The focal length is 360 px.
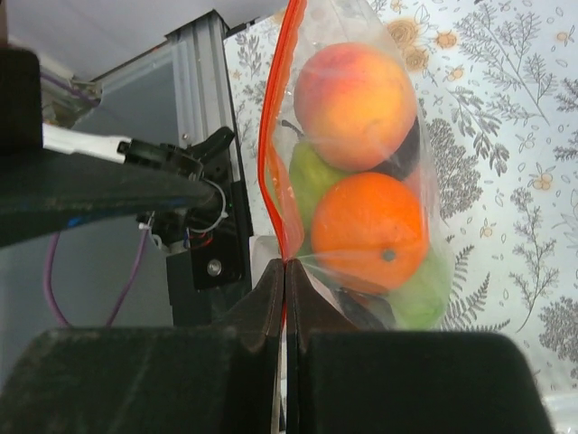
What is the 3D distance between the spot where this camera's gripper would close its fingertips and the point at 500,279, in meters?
0.26

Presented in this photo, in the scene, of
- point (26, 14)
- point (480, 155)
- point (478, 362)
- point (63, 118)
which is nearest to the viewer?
point (478, 362)

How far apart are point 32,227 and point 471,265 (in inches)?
13.42

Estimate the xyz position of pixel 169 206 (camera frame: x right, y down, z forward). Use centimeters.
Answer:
(-4.5, -0.5, 13.2)

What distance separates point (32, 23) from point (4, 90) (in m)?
0.52

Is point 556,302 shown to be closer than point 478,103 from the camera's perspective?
Yes

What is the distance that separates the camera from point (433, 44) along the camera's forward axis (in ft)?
1.30

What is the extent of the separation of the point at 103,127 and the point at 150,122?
10.3cm

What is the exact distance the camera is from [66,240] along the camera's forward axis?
0.56 metres

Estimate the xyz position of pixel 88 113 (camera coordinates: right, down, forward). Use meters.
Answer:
(-0.347, -0.186, 0.609)

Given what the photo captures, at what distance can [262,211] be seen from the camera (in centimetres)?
43.2

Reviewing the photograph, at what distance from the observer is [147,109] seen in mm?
554

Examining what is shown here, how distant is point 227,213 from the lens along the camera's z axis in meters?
0.44

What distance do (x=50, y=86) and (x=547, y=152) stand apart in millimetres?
698

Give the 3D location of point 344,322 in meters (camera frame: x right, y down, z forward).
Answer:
(0.013, 0.023, 0.081)

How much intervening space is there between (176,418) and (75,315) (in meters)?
0.59

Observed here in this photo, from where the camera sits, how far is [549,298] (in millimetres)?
306

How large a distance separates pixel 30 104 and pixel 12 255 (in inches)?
23.86

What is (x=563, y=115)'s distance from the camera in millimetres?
333

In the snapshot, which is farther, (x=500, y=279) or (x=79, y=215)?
(x=500, y=279)

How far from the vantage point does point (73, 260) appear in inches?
21.39

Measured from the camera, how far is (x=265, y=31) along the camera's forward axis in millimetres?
496

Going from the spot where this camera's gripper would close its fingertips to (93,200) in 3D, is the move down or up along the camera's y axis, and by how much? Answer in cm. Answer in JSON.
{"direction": "up", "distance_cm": 2.6}

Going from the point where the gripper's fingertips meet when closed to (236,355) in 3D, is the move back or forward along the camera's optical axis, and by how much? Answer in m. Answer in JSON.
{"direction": "back", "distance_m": 0.113}

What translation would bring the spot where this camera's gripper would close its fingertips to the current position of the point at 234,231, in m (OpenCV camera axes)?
(-0.066, -0.007, 0.287)

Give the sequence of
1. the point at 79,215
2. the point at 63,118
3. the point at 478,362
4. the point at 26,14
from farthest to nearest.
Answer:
the point at 63,118 → the point at 26,14 → the point at 79,215 → the point at 478,362

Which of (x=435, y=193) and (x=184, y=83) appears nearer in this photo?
(x=435, y=193)
